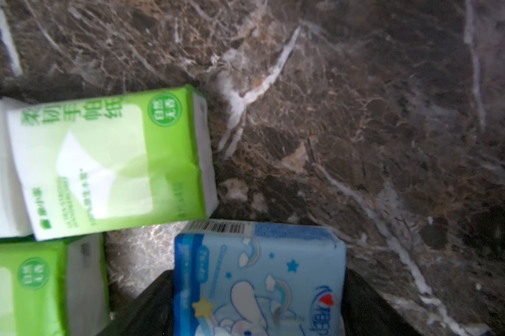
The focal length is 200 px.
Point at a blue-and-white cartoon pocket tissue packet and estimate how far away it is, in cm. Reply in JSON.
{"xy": [260, 274], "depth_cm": 7.8}
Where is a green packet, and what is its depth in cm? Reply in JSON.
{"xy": [112, 157], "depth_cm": 7.5}
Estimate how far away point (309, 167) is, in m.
0.10
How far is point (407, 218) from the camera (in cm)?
10.6
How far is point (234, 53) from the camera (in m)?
0.10
